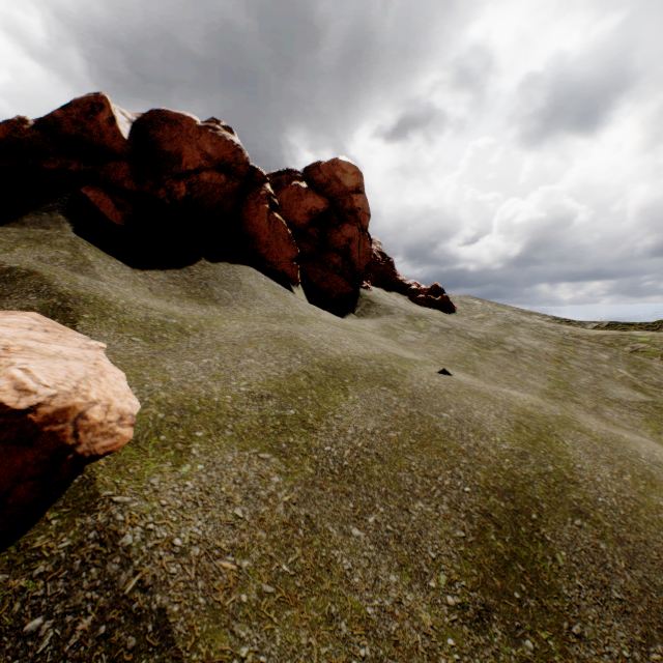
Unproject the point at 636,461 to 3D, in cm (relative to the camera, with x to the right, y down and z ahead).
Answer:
(605, 258, 658)

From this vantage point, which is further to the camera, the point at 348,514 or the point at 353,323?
the point at 353,323

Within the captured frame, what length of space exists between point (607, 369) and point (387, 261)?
14308 mm

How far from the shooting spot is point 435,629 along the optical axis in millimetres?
3074

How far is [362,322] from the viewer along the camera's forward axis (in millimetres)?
14430

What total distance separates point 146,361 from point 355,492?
3.45 m

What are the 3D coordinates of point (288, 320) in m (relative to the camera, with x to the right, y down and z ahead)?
(-1.18, -0.30, 9.10)

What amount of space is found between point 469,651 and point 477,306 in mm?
47560

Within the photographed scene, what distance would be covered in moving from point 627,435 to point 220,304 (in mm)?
12228

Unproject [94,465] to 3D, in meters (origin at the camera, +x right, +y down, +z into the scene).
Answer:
(-2.07, 1.17, 2.90)

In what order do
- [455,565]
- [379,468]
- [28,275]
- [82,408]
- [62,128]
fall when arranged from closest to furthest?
[82,408] → [455,565] → [379,468] → [28,275] → [62,128]

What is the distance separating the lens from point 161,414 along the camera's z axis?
12.4ft

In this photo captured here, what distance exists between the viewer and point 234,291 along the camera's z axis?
9.48 m

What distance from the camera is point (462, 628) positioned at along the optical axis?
10.4 ft

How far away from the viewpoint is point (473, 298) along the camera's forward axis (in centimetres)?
6400

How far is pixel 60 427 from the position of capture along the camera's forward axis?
277 cm

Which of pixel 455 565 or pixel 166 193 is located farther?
pixel 166 193

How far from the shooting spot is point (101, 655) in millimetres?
2045

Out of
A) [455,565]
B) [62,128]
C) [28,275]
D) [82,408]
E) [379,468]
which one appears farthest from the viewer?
[62,128]

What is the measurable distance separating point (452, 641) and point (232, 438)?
291cm

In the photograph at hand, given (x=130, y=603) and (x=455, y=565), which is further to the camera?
(x=455, y=565)

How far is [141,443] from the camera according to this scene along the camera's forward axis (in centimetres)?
336

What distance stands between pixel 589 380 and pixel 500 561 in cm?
1442
